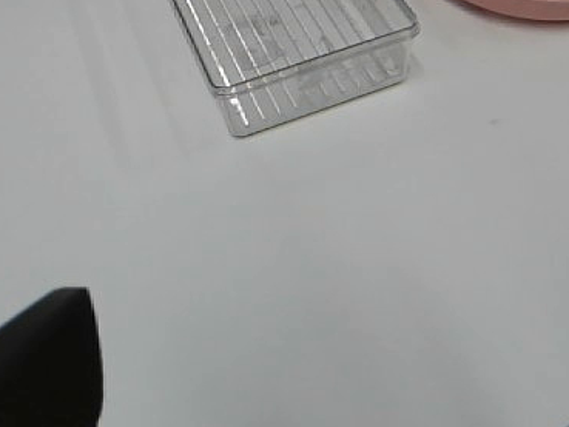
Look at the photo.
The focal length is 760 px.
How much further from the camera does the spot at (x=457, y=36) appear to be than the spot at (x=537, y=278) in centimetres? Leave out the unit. 11.2
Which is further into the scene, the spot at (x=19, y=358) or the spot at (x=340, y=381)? spot at (x=340, y=381)
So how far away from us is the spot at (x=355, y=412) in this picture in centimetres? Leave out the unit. 36.5
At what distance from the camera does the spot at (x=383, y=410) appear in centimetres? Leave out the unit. 36.4
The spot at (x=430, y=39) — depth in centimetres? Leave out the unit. 50.6
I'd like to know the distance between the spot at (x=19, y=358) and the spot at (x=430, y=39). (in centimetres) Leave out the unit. 44.9
